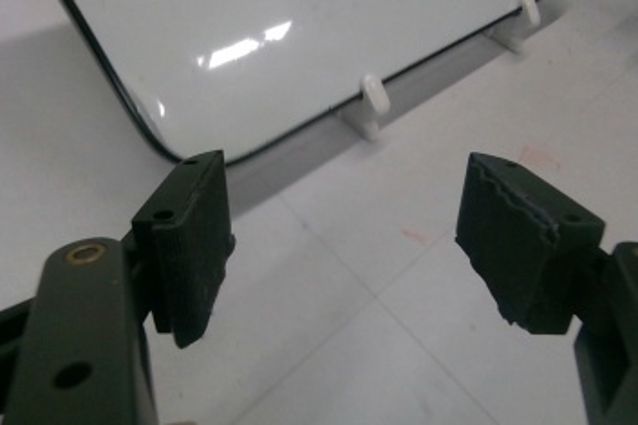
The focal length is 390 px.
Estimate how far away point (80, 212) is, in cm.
19.0
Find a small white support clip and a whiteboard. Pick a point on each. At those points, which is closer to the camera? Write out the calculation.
Small white support clip: at (360, 113), depth ≈ 22.9 cm
Whiteboard: at (226, 69), depth ≈ 17.7 cm
Comparison: 17.7 < 22.9
Answer: whiteboard
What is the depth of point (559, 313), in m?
0.085
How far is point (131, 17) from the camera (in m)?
0.156
